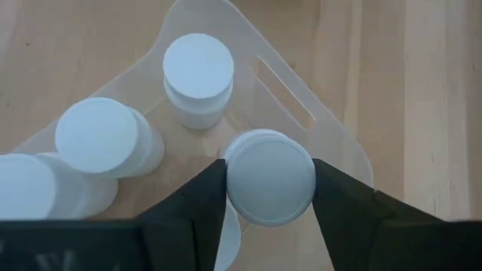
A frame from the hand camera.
- Range to the cap at (269,177)? No need to be exact.
- about 4 in
